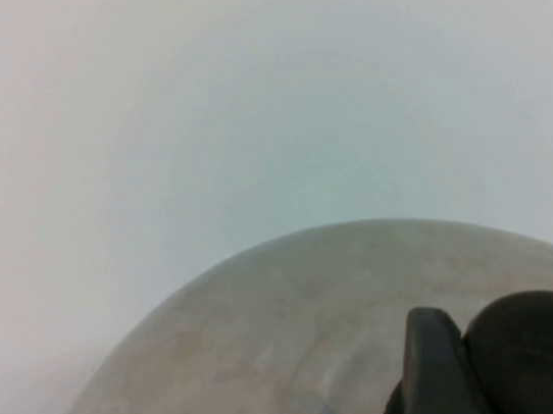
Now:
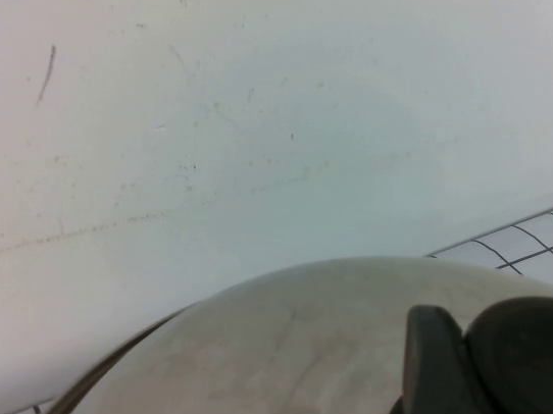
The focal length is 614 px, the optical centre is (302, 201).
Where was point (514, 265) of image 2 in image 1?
out of view
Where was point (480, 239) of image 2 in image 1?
out of view
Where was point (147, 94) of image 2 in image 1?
out of view
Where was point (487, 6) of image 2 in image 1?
out of view
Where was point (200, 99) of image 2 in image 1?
out of view
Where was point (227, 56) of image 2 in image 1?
out of view
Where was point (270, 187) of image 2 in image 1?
out of view
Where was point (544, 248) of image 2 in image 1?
out of view
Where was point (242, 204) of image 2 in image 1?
out of view
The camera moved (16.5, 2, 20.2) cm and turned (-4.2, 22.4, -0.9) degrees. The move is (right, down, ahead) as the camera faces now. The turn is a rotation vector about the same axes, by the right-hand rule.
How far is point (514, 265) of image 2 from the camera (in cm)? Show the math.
Match in image 1: out of view, so can't triangulate
Estimated depth: about 49.3 cm
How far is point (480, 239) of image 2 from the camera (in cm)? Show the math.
Match in image 1: out of view, so can't triangulate
Estimated depth: about 52.1 cm
